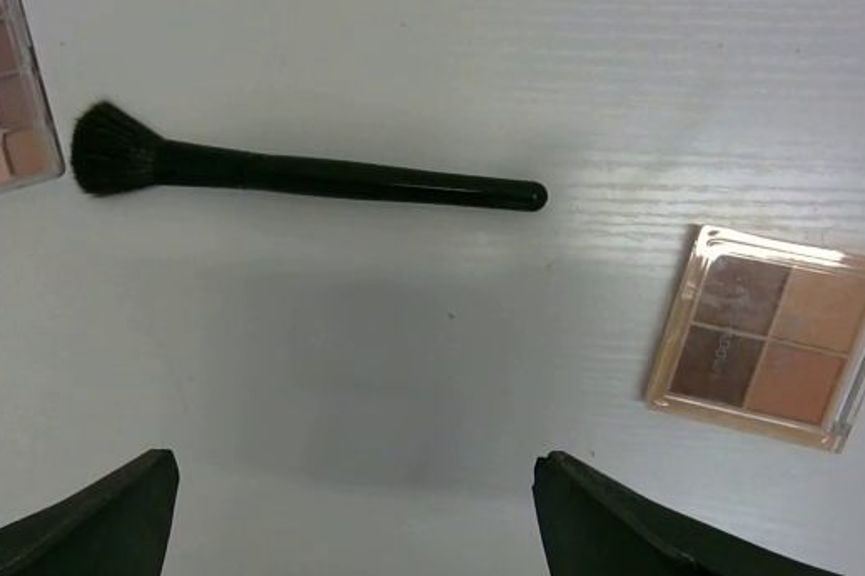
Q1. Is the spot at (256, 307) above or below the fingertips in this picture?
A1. Above.

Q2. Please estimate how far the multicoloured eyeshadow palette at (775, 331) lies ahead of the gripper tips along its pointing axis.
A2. 77 millimetres.

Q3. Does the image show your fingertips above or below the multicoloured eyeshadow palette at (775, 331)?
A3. Below.

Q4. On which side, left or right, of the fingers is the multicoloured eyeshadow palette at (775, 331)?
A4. Right.

